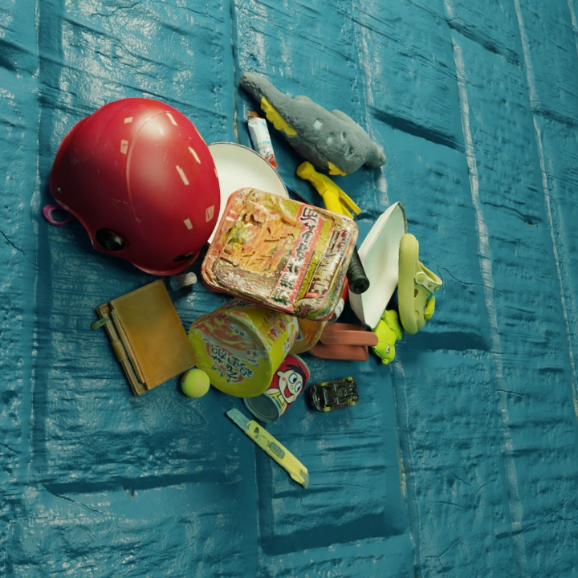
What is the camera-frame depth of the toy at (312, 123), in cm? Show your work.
Opposite edges: (244, 72), (380, 167)
Actual size across the view ≈ 29.2 cm
Apparent size = √((380 - 244)² + (167 - 72)²) = 166 px
Focal length ≈ 740 px
Distance = focal length × actual size / apparent size = 740 × 29.2 / 166 = 130.2 cm
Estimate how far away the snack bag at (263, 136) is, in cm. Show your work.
Opposite edges: (247, 111), (275, 168)
Actual size across the view ≈ 10.6 cm
Apparent size = √((275 - 247)² + (168 - 111)²) = 64 px
Distance = focal length × actual size / apparent size = 740 × 10.6 / 64 = 122.6 cm
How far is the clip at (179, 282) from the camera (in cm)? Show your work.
Opposite edges: (166, 285), (197, 277)
Actual size across the view ≈ 4.5 cm
Apparent size = √((197 - 166)² + (285 - 277)²) = 32 px
Distance = focal length × actual size / apparent size = 740 × 4.5 / 32 = 104.1 cm
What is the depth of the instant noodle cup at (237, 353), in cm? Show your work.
Opposite edges: (261, 306), (212, 386)
Actual size across the view ≈ 13.4 cm
Apparent size = √((261 - 212)² + (386 - 306)²) = 94 px
Distance = focal length × actual size / apparent size = 740 × 13.4 / 94 = 105.5 cm
